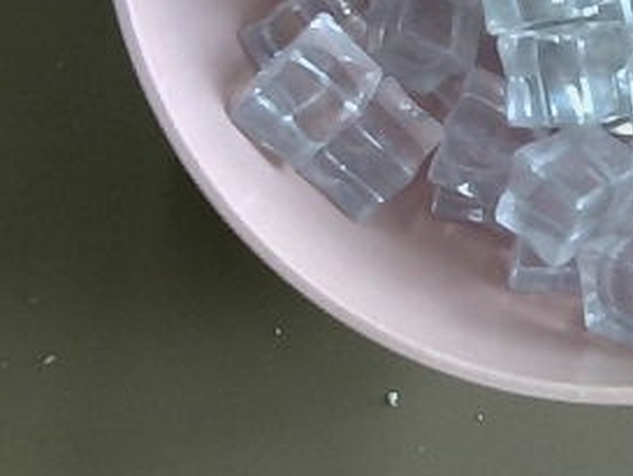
Query: What is the distance between the camera and pixel (237, 226)?
Result: 213 mm or so.
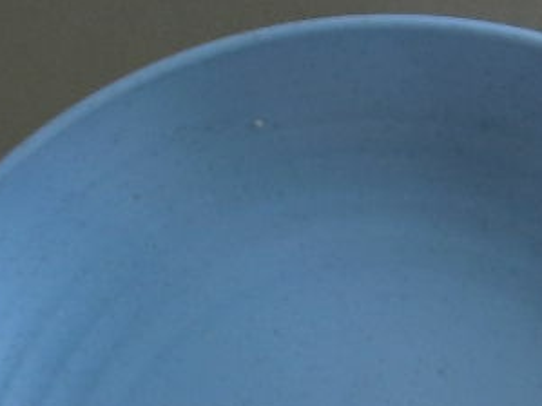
Query: What is the distance between the camera and pixel (339, 24)?
Result: 160 mm or so.
